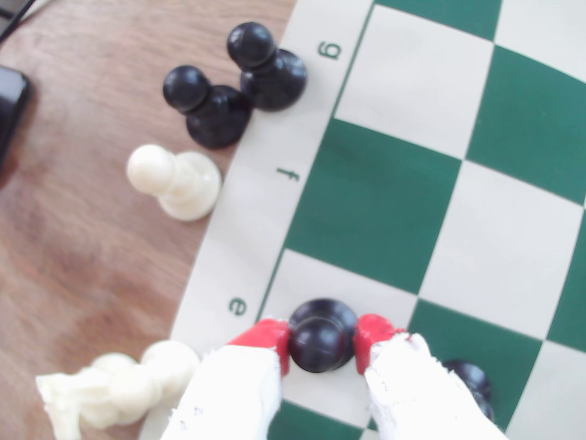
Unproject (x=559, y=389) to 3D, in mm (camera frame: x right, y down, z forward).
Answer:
(71, 45, 110)

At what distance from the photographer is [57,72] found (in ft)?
0.51

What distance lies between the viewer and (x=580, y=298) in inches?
4.44

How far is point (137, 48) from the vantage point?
0.487 feet

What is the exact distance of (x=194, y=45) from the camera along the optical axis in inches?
5.68

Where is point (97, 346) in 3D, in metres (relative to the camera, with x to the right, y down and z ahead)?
(-0.060, 0.038, 0.139)

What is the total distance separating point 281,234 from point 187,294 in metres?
0.03

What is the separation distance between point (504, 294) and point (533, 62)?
66 millimetres

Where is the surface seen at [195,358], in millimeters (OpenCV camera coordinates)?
(-26, 37, 129)

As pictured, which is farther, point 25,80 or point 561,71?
point 25,80

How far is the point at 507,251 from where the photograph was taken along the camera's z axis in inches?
4.67

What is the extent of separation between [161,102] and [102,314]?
6.6cm

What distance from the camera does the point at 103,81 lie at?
5.89 inches

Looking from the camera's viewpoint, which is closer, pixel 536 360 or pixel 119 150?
pixel 536 360

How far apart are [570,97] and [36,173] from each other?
0.563ft

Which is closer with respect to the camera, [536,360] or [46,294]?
[536,360]

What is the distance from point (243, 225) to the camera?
13.3 cm

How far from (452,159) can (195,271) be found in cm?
7.5

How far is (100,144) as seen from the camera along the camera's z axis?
0.15 metres

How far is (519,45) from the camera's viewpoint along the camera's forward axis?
0.12 m

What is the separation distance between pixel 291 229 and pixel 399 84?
0.159 ft
